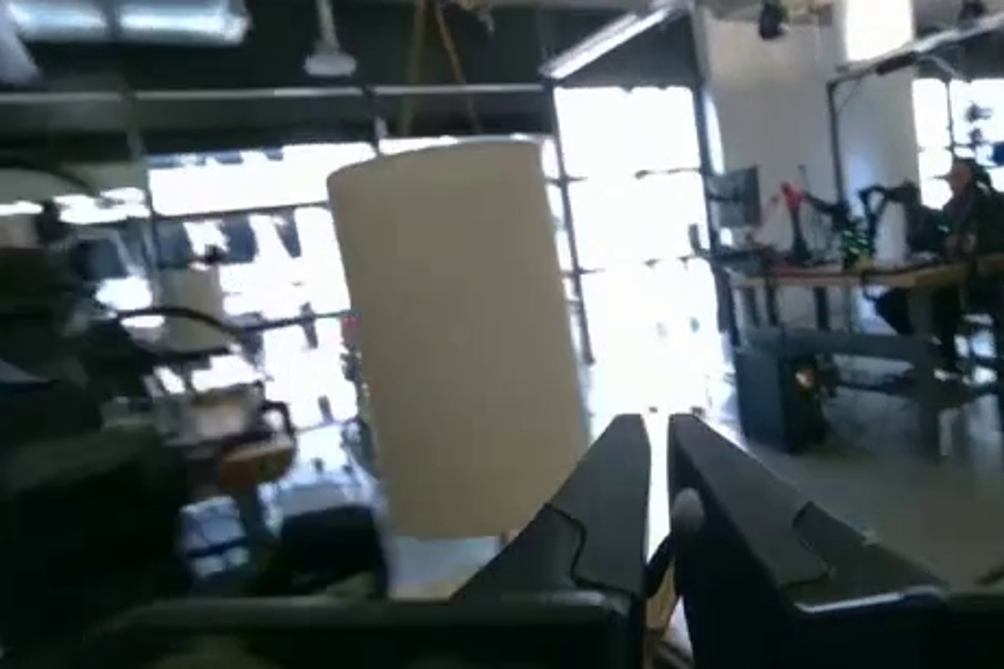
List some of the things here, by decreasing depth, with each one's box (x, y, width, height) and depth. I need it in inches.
1. computer monitor: [706, 166, 56, 63], 165.4 in
2. black computer tower: [734, 346, 94, 107], 136.3 in
3. white cylindrical lampshade: [329, 139, 259, 399], 17.2 in

